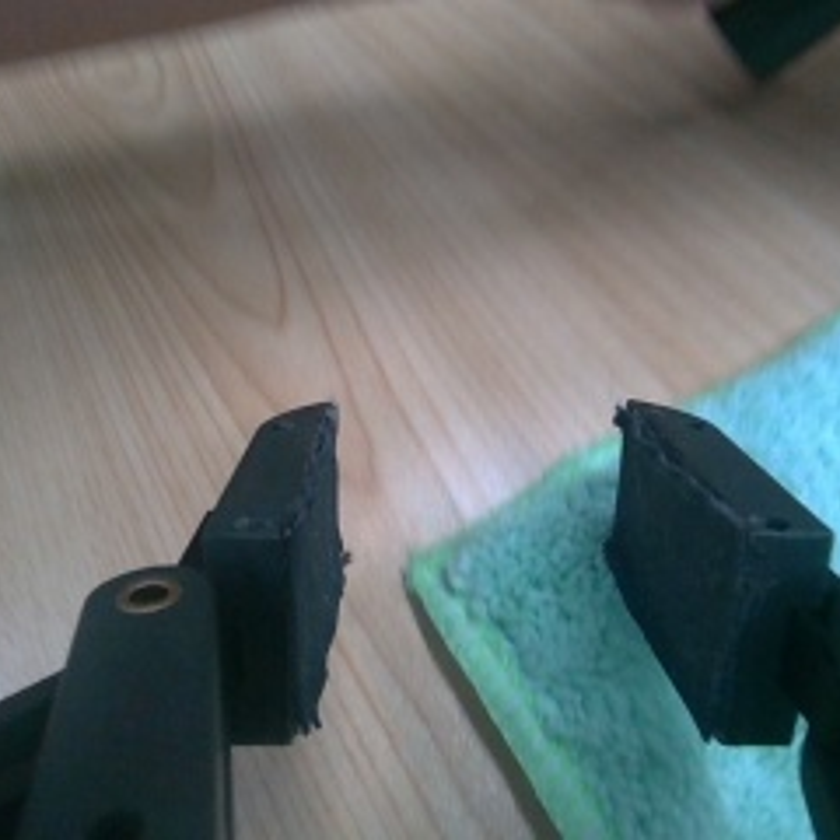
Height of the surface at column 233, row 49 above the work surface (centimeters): 0.0
